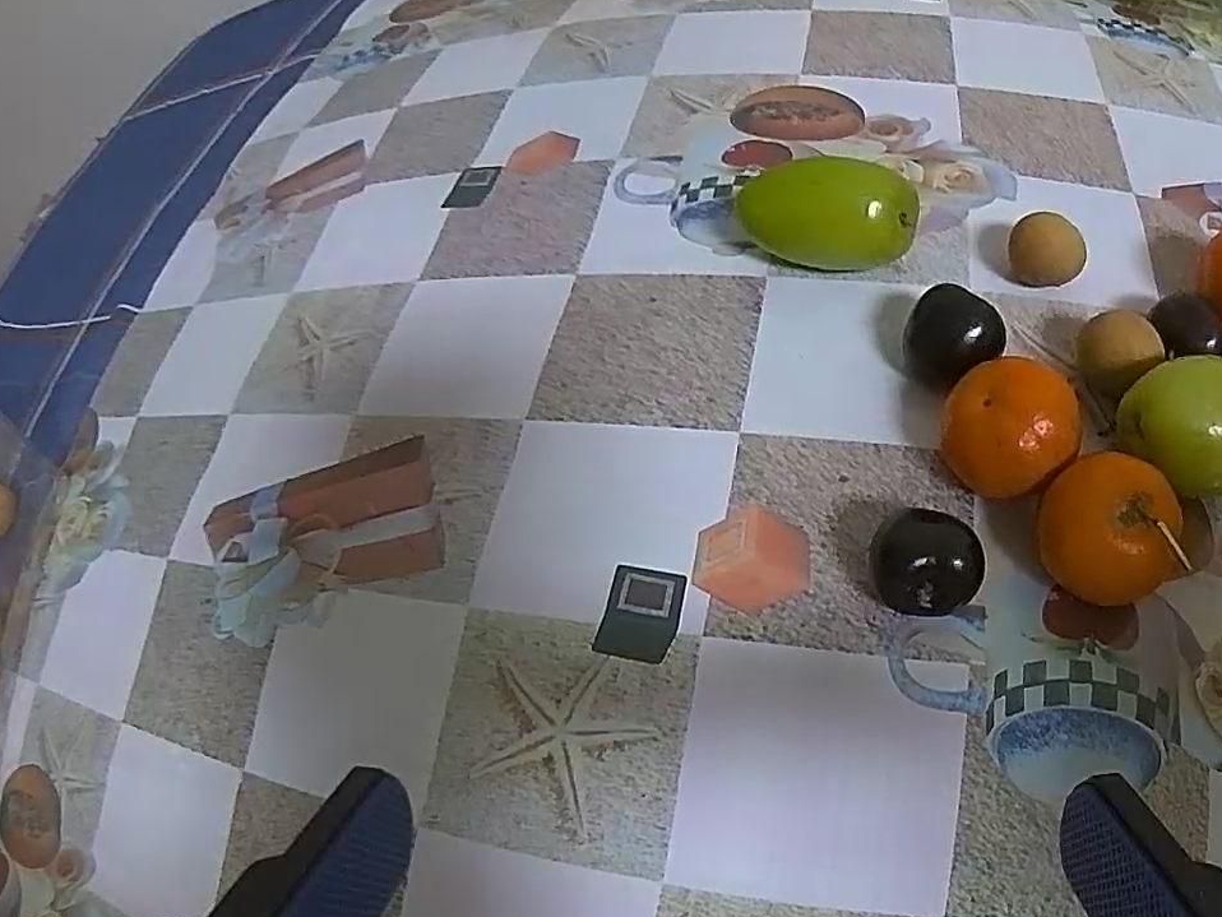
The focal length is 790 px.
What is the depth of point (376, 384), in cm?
25.1
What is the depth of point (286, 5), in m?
0.46
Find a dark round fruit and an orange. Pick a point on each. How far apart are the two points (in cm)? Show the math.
Dark round fruit: pixel (924, 559), depth ≈ 17.8 cm
Orange: pixel (1009, 415), depth ≈ 18.2 cm
Gap in the image plane ≈ 4.2 cm
Depth gap = 18.2 - 17.8 = 0.4 cm
Straight-line distance = √(gap in the image plane² + depth gap²) = √(4.2² + 0.4²) = 4.2 cm
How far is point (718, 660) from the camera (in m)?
0.20
